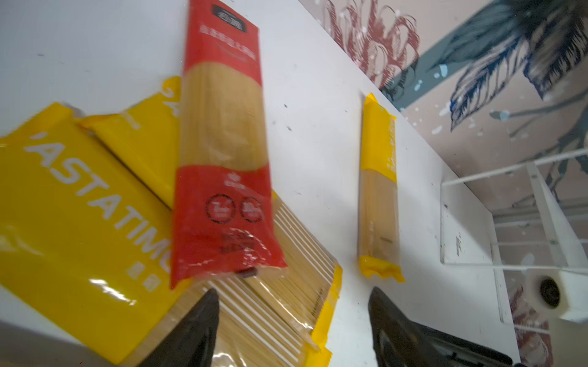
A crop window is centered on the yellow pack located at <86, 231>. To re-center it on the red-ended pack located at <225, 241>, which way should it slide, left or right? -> right
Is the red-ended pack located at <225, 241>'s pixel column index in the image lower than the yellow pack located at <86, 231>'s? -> no
